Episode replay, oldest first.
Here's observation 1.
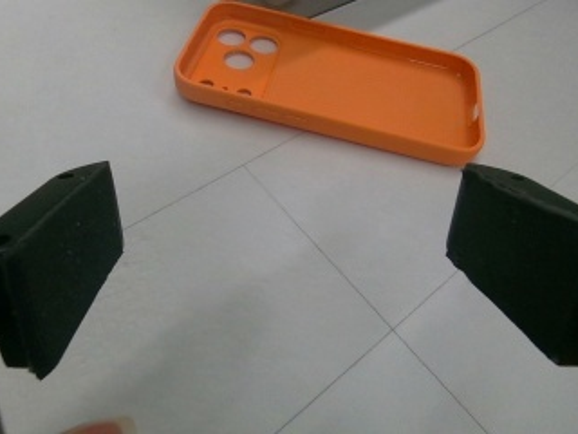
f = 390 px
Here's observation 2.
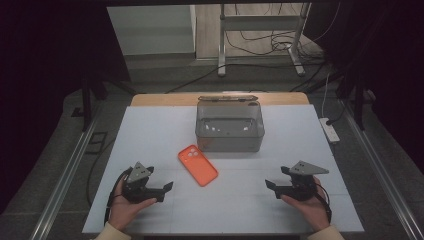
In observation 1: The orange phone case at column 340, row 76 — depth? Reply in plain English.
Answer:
Its depth is about 21.5 centimetres.
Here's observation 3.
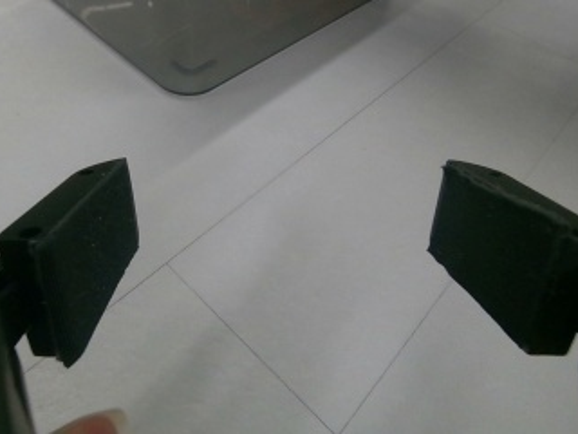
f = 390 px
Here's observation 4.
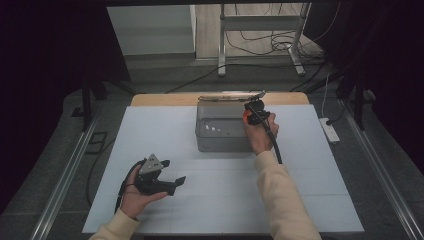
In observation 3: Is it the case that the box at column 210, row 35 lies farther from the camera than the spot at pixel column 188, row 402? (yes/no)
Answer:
Yes
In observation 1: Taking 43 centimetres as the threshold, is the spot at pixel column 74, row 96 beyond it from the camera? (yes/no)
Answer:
No
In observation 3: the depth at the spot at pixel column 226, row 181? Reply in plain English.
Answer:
The camera is 19.2 centimetres from the spot at pixel column 226, row 181.
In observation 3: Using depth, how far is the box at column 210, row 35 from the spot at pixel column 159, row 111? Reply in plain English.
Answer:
About 7.5 centimetres.
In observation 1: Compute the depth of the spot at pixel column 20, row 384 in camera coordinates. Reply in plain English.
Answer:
About 11.8 centimetres from the camera.
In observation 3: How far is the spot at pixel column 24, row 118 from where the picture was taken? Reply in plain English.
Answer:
Around 19.7 centimetres.
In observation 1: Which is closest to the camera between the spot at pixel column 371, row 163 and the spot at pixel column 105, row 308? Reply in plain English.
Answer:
It's the spot at pixel column 105, row 308.
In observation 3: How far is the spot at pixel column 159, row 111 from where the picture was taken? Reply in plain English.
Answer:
Around 21.3 centimetres.
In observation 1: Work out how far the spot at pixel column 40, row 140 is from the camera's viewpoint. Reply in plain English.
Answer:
Its depth is about 17.0 centimetres.
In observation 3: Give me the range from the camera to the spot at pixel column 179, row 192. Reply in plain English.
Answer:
18.5 centimetres from the camera.
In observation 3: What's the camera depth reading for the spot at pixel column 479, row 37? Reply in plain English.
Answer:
30.0 centimetres from the camera.
